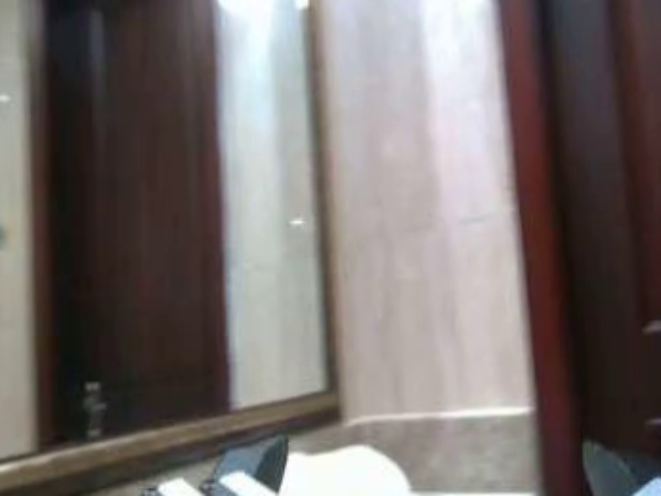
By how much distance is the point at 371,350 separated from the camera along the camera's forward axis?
4.405 feet

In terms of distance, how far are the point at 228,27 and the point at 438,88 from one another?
605 mm

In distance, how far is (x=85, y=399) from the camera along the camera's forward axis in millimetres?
1971

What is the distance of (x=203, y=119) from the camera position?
164.5 cm

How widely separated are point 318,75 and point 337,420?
53.3 cm

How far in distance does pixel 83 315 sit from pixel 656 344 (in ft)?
5.363

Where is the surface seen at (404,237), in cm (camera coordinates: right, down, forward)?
(15.8, -1.7, 131.8)

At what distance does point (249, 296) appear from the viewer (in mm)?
1534

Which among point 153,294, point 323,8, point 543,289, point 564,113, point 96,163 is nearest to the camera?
point 543,289

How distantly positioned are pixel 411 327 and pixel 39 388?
1.206m

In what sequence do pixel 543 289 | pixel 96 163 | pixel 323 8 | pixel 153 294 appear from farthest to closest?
1. pixel 96 163
2. pixel 153 294
3. pixel 323 8
4. pixel 543 289

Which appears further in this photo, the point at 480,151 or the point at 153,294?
the point at 153,294

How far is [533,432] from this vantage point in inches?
44.22

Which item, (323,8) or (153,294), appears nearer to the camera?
(323,8)

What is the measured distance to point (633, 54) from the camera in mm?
1160

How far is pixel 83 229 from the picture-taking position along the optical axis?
2039mm

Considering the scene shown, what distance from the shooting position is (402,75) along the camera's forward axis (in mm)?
1347

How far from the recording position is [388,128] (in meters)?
1.357

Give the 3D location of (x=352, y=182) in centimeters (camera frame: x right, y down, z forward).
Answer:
(5.2, -11.1, 139.6)

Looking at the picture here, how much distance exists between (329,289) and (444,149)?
32.1 centimetres

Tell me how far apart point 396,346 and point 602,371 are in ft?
1.373

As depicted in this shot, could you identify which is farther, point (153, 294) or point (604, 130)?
point (153, 294)

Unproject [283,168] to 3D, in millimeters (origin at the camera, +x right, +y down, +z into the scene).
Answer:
(-107, -142, 1505)
